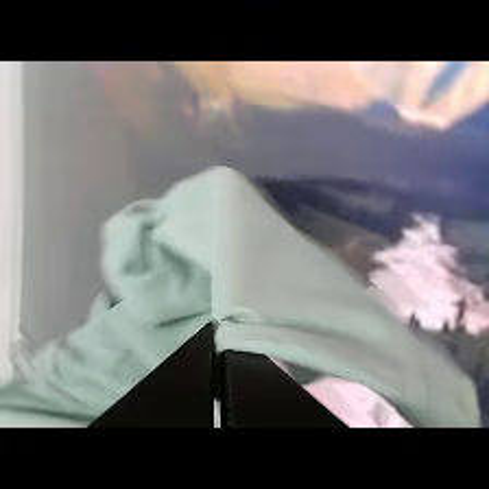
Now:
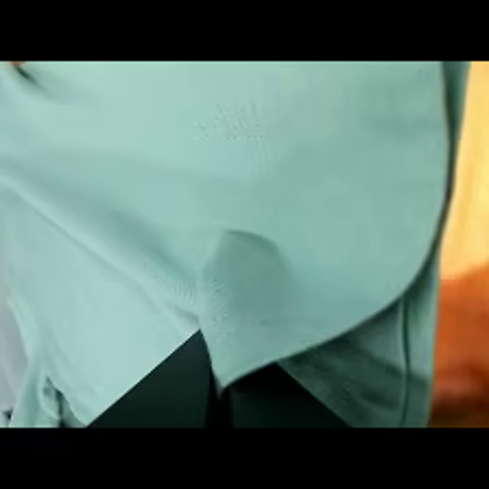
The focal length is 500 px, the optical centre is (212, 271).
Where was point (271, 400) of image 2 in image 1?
on the gripper
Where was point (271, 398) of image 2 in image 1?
on the gripper
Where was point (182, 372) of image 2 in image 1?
on the gripper
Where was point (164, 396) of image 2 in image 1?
on the gripper
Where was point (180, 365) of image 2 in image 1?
on the gripper
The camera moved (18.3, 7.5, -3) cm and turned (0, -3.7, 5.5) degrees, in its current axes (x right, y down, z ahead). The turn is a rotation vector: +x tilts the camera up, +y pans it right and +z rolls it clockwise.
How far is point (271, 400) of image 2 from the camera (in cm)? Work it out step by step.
Same point in image 1: it moves with the camera, so can't triangulate
Estimated depth ~ 13.4 cm
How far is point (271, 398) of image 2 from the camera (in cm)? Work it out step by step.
Same point in image 1: it moves with the camera, so can't triangulate
Estimated depth ~ 13.5 cm
